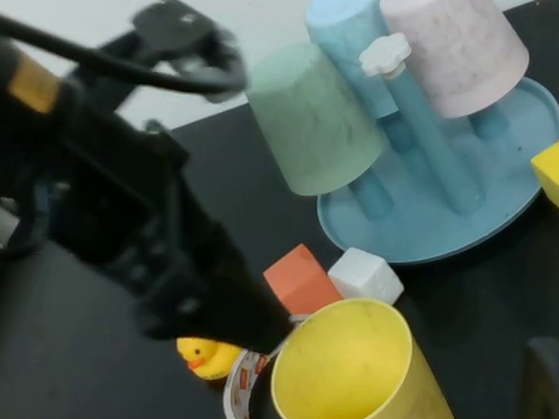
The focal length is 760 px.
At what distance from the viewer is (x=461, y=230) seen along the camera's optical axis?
0.47 metres

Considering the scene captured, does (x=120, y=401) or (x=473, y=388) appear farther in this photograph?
(x=120, y=401)

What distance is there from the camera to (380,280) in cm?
44.9

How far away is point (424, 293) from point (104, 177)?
0.760 feet

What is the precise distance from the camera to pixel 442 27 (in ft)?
1.40

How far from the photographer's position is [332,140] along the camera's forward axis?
1.470 feet

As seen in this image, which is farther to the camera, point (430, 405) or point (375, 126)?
point (375, 126)

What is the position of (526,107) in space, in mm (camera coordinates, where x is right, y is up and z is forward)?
(165, 68, 515)

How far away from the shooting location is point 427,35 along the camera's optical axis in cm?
43.0

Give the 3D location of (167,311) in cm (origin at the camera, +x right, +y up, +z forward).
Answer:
(-4.7, -4.3, 32.0)

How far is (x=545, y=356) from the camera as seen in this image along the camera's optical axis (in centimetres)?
10.7

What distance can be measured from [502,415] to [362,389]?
6.8 centimetres

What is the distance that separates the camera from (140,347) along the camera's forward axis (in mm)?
576

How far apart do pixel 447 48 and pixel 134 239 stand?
223mm

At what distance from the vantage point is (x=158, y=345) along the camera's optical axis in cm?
56.8

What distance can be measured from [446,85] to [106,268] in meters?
0.24

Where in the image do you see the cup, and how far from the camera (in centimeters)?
[361, 401], 38.4 centimeters

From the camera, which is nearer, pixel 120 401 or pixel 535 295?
pixel 535 295
